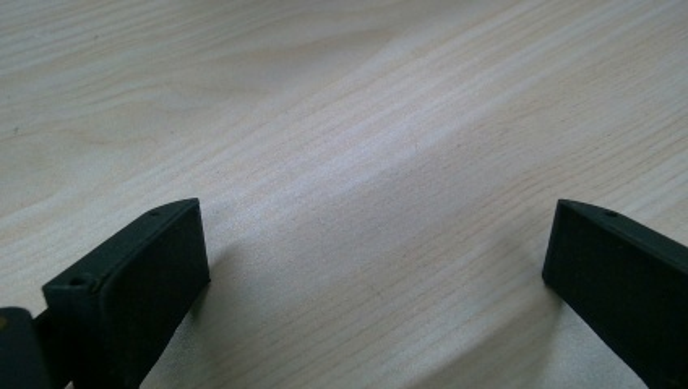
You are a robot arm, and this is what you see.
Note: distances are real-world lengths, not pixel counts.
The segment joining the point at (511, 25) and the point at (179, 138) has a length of 13.8 cm.
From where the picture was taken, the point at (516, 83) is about 13.1 cm away.
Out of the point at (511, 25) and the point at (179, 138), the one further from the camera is the point at (511, 25).
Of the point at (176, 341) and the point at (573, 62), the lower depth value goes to the point at (176, 341).
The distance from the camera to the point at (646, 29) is 14.3 cm.
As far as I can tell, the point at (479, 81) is 13.2 cm from the camera.
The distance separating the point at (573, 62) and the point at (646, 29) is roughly 3.9 cm.
